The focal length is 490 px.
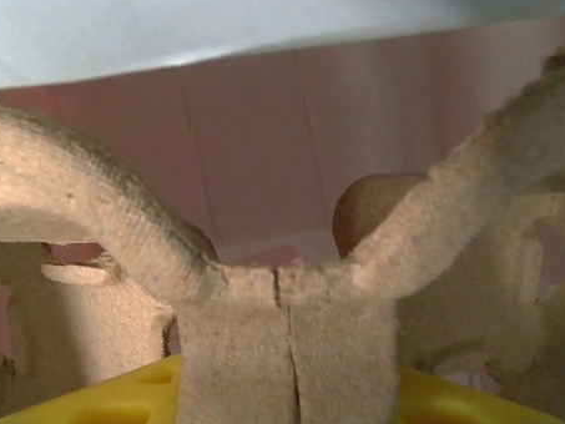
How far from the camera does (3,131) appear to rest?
0.059 m

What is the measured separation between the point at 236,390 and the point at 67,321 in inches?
2.70

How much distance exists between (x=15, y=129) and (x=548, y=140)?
6.6 centimetres

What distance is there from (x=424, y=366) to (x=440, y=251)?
58mm

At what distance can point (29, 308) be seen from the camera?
11.1cm

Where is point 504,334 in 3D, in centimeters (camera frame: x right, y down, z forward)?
(4.9, 2.7, 11.2)

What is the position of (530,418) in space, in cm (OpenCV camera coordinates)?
(3.2, 2.7, 6.5)

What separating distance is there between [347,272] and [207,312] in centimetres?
1.8

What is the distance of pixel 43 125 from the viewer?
0.060m

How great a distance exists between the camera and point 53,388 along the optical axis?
116 millimetres

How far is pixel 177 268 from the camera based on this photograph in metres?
0.058

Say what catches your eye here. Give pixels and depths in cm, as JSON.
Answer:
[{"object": "pulp cup carrier", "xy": [13, 173], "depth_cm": 6.3}]

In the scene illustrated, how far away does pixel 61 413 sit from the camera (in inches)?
2.59

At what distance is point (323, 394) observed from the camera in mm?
58

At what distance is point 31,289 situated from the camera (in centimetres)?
11.0
